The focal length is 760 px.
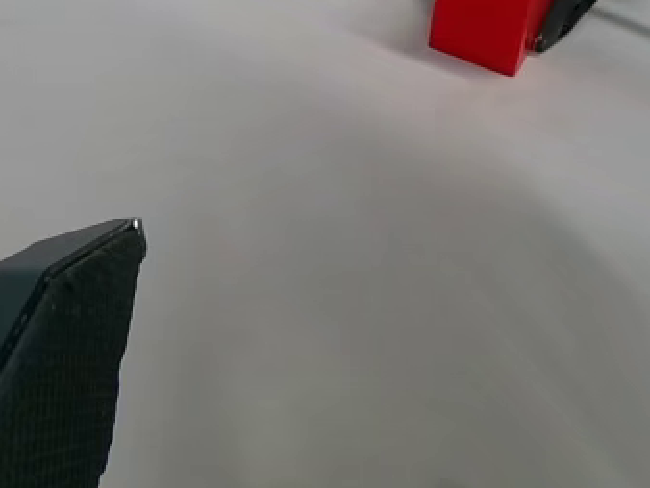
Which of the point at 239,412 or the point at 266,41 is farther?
the point at 266,41

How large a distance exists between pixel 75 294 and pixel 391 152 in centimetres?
14.4

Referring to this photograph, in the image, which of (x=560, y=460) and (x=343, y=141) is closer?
(x=560, y=460)

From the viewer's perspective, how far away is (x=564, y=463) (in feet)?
0.478

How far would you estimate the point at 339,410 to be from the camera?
0.155 metres

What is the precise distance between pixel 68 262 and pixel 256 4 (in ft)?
0.678

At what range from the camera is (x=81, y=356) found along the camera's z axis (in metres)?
0.081

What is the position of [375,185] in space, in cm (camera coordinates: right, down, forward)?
(1.4, -1.6, 20.4)

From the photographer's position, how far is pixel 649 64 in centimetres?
24.5

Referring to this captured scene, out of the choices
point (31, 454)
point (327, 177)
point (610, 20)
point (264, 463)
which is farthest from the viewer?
point (610, 20)

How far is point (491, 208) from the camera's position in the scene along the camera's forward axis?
19.7cm

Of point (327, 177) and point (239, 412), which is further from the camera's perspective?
point (327, 177)

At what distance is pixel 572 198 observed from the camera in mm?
200

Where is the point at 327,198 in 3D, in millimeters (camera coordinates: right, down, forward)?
(1, -12, 200)

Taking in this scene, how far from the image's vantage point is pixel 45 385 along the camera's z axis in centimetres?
7.2

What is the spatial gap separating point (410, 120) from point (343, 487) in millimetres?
117

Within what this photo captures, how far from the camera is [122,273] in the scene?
9.5cm

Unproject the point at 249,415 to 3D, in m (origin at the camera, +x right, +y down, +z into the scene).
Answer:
(-0.015, 0.034, 0.152)

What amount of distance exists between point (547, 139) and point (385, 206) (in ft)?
0.186

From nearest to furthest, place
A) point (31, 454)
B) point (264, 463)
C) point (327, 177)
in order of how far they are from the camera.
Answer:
point (31, 454) → point (264, 463) → point (327, 177)

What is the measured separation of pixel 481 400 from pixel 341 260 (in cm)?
4.8

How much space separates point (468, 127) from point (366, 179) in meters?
0.039

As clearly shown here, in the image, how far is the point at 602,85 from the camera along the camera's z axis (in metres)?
0.237
